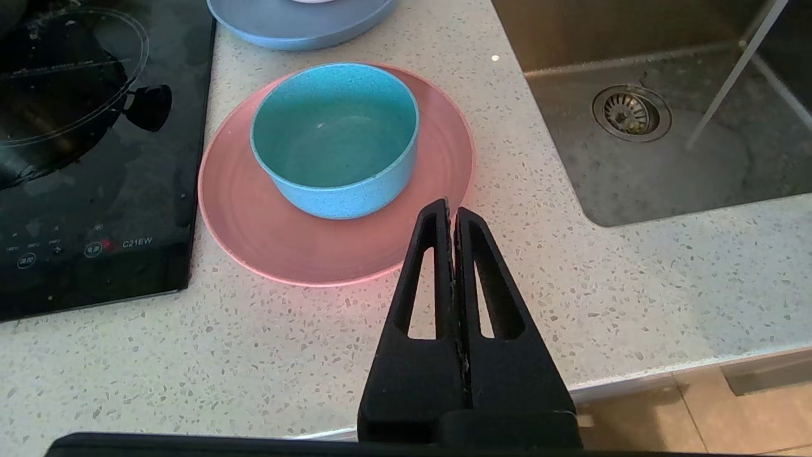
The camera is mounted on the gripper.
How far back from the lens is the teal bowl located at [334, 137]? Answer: Roughly 34 centimetres from the viewpoint.
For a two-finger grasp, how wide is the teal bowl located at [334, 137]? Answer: It measures about 12 centimetres.
